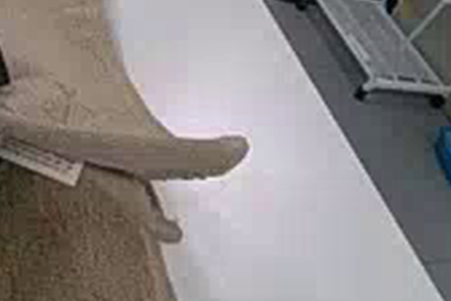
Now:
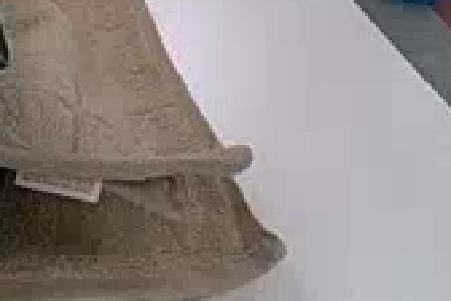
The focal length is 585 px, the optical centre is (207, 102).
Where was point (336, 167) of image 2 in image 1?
out of view
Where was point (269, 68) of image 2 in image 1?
out of view
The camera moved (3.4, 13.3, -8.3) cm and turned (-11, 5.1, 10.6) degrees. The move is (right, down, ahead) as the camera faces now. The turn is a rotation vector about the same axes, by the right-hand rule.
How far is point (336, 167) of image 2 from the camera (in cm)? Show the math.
Same point in image 1: out of view, so can't triangulate
Depth by eye: about 32.8 cm
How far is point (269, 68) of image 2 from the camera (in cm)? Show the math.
Same point in image 1: out of view, so can't triangulate
Depth by eye: about 36.4 cm
